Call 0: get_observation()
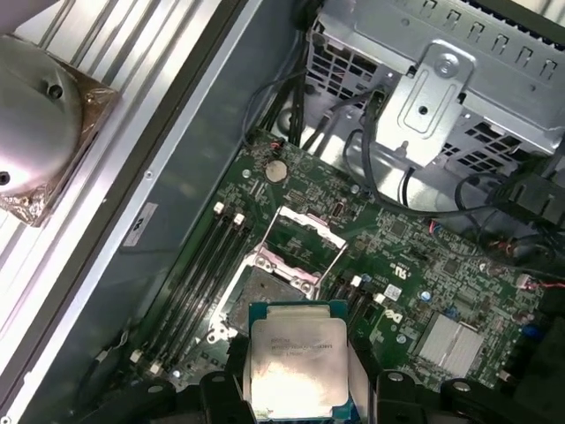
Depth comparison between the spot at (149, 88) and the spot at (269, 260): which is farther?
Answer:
The spot at (149, 88).
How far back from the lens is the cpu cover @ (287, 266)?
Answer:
About 31.0 cm.
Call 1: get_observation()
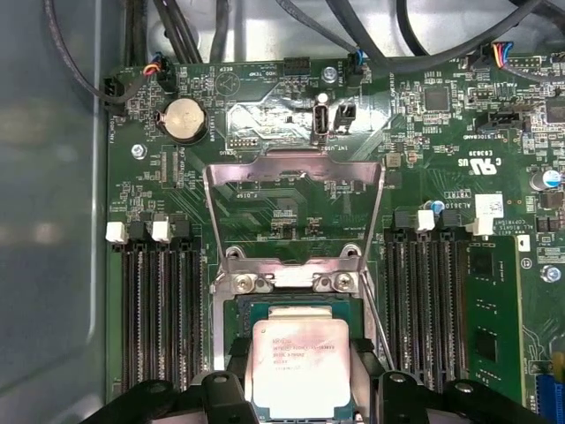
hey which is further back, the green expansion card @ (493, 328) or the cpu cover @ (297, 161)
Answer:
The cpu cover.
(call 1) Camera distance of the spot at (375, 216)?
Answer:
About 16.6 cm.
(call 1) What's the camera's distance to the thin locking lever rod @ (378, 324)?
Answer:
About 16.1 cm.
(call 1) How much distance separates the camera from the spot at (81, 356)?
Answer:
About 15.1 cm.
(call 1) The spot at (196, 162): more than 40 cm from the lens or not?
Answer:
No.
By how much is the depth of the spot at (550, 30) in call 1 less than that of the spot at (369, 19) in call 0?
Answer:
6.9 cm.
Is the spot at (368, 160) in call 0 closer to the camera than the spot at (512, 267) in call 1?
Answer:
No.
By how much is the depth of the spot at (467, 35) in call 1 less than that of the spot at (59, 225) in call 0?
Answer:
16.5 cm.
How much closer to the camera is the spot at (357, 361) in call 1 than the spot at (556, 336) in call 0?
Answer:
13.6 cm.
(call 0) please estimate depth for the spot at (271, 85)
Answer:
About 31.9 cm.
